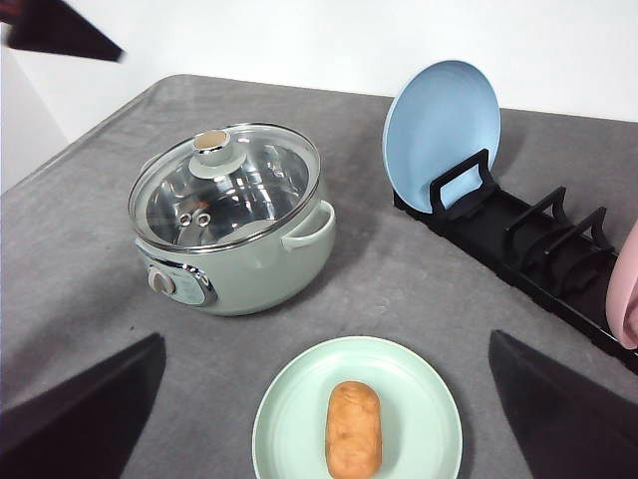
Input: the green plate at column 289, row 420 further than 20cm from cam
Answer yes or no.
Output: Yes.
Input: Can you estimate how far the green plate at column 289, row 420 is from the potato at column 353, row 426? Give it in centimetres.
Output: The distance is about 8.8cm.
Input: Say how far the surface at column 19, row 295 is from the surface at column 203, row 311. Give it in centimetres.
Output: Approximately 29.9cm.
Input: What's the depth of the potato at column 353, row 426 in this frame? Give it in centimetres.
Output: 40.6cm from the camera.
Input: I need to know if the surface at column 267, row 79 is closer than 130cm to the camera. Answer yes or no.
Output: Yes.
